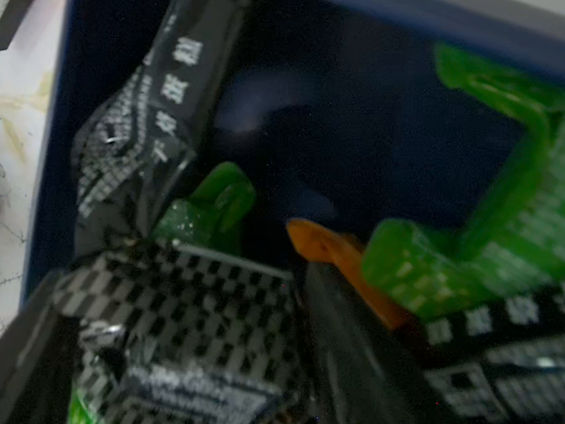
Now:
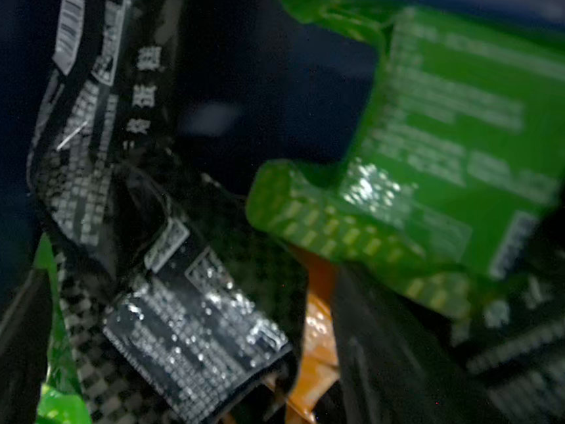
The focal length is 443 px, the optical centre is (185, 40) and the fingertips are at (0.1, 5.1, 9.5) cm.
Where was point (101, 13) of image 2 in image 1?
[233, 40]
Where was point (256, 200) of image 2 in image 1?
[371, 256]
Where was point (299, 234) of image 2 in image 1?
[408, 296]
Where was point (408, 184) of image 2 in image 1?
[548, 274]
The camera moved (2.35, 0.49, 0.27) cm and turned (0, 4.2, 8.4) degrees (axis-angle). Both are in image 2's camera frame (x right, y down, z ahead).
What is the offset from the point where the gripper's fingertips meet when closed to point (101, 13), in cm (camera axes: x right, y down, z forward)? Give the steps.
Same point in image 1: (233, 40)
Lens distortion: small
Without the rotation = (233, 40) rotated by (0, -4.2, -8.4) degrees = (200, 35)
Disparity in x = 200 - 101 = 99 px
Pixels from centre = 200 - 185 = 15 px
Depth = (focal length · move right - pixels from centre · move ahead) / disparity = (443 · 2.35 - 15 · 0.27) / 99 = (1041.05 - 4.05) / 99 = 1037 / 99 = 10.5 cm
Right of the camera = (x - centre x) · depth / focal length = (101 - 185) · 10.5 / 443 = -2.0 cm
Down from the camera = (y - centre y) · depth / focal length = (13 - 40) · 10.5 / 443 = -0.6 cm
From the fingertips = (right, down, depth) - fingertips = (-2.0, -0.6, 10.5) - (0.1, 5.1, 9.5) = (-2.1, -5.7, 1.0) cm
If I closed now, would that point be between the fingertips? no
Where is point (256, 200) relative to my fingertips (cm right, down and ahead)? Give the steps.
Same point in image 1: (371, 256)
Lens distortion: small
Without the rotation = (371, 256) rotated by (0, -4.2, -8.4) degrees = (362, 223)
Disparity in x = 362 - 256 = 106 px
Pixels from centre = 362 - 185 = 177 px
Depth = (focal length · move right - pixels from centre · move ahead) / disparity = (443 · 2.35 - 177 · 0.27) / 106 = (1041.05 - 47.79) / 106 = 993.26 / 106 = 9.4 cm
Right of the camera ≈ 1.5 cm
Down from the camera ≈ 3.2 cm
From the fingertips = (right, down, depth) - fingertips = (1.5, 3.2, 9.4) - (0.1, 5.1, 9.5) = (1.4, -1.9, -0.1) cm
If I closed now, would that point be between the fingertips? maybe
